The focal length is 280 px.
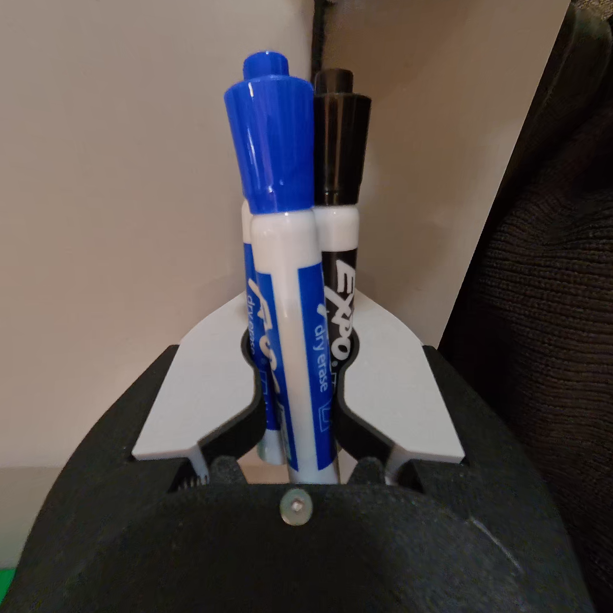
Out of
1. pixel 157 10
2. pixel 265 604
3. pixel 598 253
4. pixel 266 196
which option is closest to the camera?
pixel 265 604

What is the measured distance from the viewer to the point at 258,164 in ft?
0.19

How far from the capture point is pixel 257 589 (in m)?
0.04

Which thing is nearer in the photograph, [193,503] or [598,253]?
[193,503]

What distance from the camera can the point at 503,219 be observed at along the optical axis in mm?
196

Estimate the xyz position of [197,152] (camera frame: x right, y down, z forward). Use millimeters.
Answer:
(-54, -75, 138)

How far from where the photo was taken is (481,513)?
52 mm

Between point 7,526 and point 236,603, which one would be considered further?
point 7,526

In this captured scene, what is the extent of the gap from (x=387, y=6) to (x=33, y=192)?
0.616 ft

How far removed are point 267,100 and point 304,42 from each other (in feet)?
0.39

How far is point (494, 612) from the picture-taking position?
38 millimetres

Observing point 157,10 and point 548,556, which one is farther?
point 157,10

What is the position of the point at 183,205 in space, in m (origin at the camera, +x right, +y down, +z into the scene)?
(-0.063, -0.051, 0.143)

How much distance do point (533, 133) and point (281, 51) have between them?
17.0 cm

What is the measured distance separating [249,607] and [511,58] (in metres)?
0.23

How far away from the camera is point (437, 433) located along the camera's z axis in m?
0.07

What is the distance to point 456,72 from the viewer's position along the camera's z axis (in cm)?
14.8

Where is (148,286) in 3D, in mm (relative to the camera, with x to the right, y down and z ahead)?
(-86, -11, 149)

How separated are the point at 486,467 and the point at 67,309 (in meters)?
0.19

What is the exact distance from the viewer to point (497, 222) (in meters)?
0.20

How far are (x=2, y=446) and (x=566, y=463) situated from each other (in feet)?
1.13

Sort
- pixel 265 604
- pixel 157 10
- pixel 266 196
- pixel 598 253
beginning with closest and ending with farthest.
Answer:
pixel 265 604 < pixel 266 196 < pixel 157 10 < pixel 598 253

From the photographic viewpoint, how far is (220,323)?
0.10 metres
